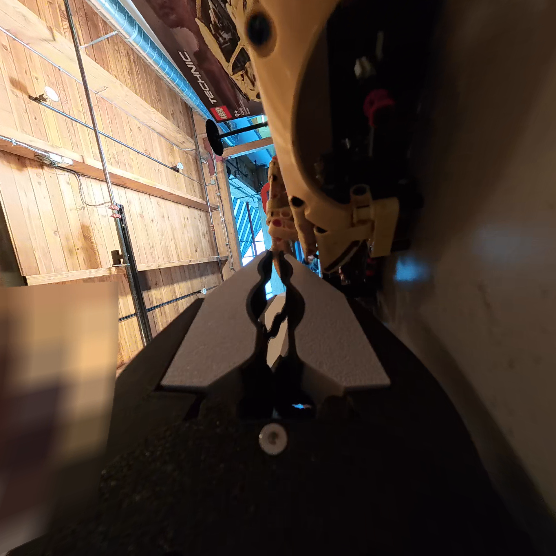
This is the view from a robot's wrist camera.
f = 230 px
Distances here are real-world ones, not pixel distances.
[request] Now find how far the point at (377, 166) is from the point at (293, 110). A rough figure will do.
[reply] Around 5 centimetres, point to point.
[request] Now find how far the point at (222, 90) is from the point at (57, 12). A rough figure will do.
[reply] Around 435 centimetres, point to point.
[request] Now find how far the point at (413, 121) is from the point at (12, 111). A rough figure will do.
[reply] Around 371 centimetres, point to point.
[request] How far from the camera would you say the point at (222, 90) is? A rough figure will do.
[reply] Around 49 centimetres.
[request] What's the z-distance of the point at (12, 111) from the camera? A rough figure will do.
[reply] Maybe 224 centimetres.
